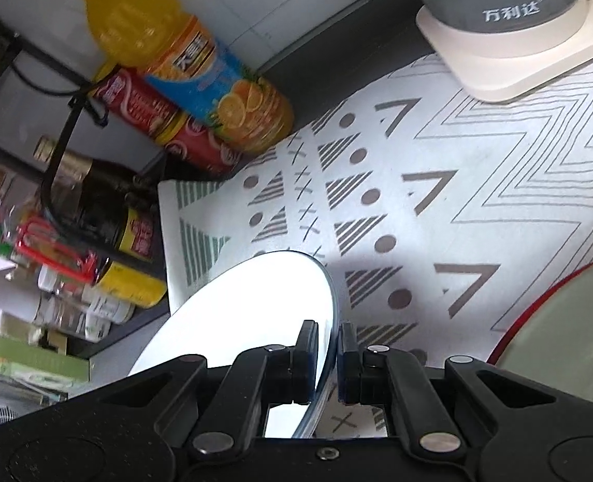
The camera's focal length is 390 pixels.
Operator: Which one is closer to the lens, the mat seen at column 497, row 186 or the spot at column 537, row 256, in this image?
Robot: the spot at column 537, row 256
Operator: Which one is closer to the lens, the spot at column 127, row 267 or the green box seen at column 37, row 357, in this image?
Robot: the spot at column 127, row 267
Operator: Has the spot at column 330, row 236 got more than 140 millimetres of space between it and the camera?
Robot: yes
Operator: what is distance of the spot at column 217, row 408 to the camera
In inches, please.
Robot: 2.7 inches
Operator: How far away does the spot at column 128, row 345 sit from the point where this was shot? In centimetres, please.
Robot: 46.4 centimetres
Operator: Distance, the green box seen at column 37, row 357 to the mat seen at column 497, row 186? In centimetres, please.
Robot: 60.2 centimetres
